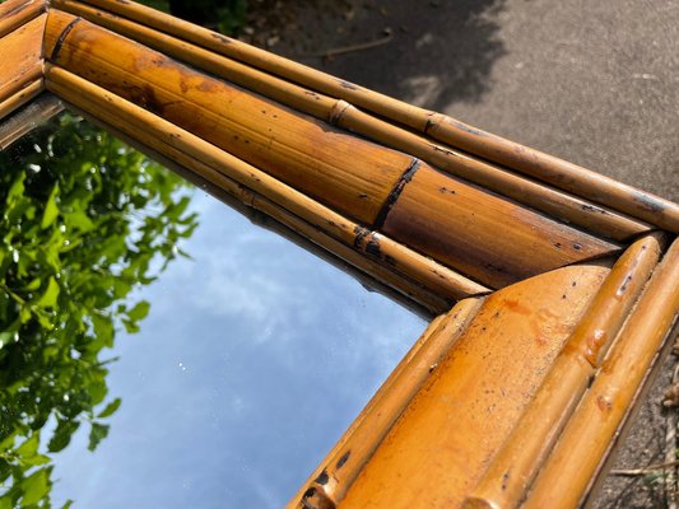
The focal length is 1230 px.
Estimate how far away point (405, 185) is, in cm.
70.6
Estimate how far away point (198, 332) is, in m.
0.771
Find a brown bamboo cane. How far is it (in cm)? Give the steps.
Location: (316, 154)
Endpoints: (46, 37), (612, 251)
Span in pixels = √((612 − 46)² + (251 − 37)²) = 605 px
True span ≈ 37.0 cm
Depth = focal length × true span ÷ span in pixels = 1230 × 37.0 ÷ 605 = 75.2 cm
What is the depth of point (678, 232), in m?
0.644
